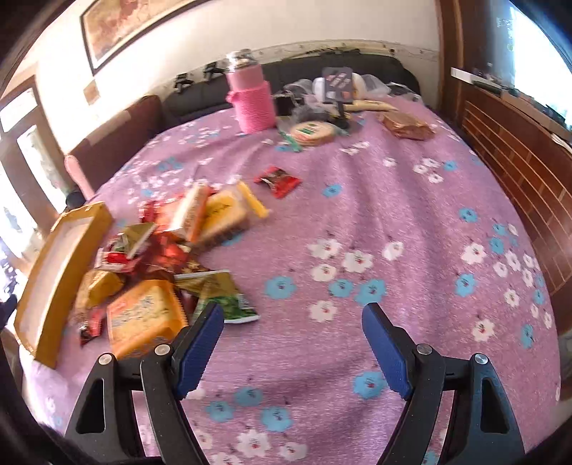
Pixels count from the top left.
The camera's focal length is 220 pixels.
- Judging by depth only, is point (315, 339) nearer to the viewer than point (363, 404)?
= no
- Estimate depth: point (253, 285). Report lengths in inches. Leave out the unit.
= 7.5
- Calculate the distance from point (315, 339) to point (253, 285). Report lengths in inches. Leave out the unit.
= 2.9
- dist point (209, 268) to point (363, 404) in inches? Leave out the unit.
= 7.2
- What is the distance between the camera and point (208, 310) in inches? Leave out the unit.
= 4.0
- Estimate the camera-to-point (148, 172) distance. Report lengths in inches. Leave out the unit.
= 14.7
